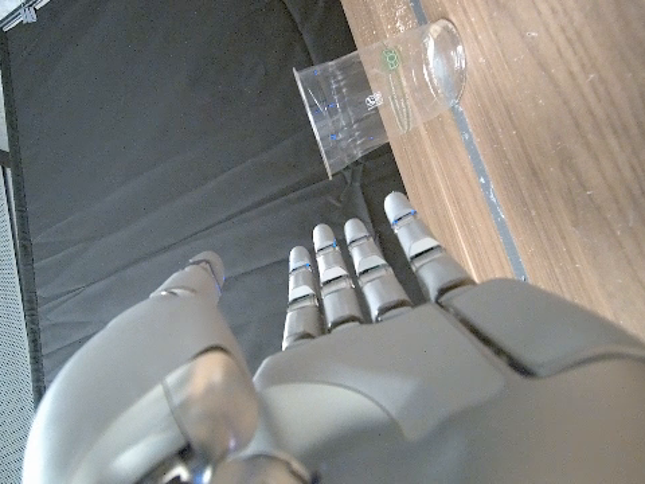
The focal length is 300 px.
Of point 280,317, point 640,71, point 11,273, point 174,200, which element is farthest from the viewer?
point 11,273

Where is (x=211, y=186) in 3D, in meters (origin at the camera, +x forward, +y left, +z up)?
(0.583, 0.225, 0.103)

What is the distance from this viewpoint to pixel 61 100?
2.283ft

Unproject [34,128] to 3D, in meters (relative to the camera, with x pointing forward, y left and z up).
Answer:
(0.694, 0.735, 0.267)

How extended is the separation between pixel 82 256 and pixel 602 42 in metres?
0.799

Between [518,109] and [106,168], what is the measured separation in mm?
752

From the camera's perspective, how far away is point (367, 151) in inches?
10.56

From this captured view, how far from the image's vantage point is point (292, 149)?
57.2cm

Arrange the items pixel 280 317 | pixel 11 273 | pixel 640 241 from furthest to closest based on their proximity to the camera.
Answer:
pixel 11 273
pixel 280 317
pixel 640 241

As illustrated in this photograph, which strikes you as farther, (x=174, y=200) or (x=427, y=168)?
(x=174, y=200)

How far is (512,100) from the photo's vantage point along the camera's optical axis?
0.202 m

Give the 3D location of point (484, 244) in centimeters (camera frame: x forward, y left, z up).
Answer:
(30.0, -15.0, -0.2)

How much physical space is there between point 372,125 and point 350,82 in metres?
0.035

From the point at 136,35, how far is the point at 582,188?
89.0cm

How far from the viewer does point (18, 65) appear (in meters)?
0.744

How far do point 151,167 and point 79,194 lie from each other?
0.633 feet

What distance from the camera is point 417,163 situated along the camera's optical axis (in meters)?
0.426

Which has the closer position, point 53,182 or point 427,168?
point 427,168

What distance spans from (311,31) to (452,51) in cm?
46.0

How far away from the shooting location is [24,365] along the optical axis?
1091 mm

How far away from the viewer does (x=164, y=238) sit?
58.1 centimetres

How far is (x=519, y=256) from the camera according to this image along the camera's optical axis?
247mm

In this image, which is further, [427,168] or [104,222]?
[104,222]
